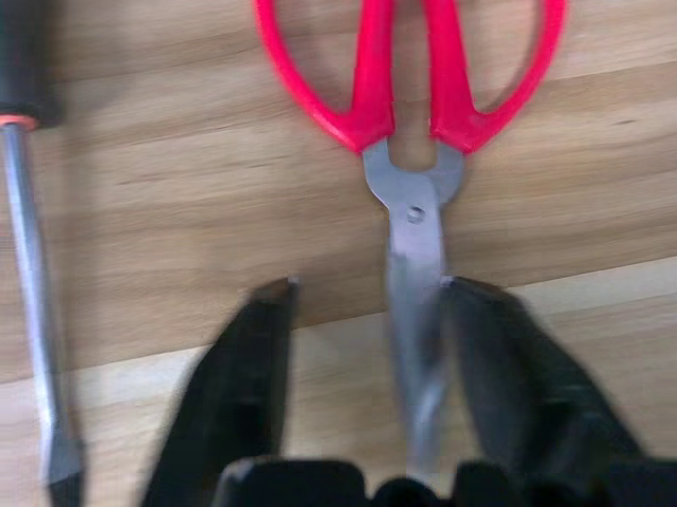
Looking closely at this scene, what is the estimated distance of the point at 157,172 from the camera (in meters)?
0.114

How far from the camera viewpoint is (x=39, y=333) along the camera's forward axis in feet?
0.345

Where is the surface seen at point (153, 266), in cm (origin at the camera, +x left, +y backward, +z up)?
(4.8, -11.0, -0.3)

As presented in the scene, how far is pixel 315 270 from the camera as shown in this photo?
0.368 ft

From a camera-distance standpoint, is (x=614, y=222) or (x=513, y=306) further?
(x=614, y=222)

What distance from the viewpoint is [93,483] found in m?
0.102

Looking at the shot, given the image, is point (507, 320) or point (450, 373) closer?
point (507, 320)

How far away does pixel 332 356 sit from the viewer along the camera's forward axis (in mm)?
109

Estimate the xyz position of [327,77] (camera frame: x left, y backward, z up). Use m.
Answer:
(0.002, -0.119, 0.051)

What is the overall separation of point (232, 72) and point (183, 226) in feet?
0.152

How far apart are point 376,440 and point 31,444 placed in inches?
3.42

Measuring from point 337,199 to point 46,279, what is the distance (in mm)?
79

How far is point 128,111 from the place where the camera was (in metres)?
0.116

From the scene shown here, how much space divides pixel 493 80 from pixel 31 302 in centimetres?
14.0

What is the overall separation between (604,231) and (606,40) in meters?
0.059

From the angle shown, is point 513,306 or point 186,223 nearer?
point 513,306

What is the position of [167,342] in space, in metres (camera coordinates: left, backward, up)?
(0.044, -0.109, -0.023)

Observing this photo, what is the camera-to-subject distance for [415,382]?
4.14 inches

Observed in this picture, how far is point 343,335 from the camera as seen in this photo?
0.110 m

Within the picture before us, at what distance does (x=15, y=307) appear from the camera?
0.359 ft

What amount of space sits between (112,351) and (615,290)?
137 millimetres
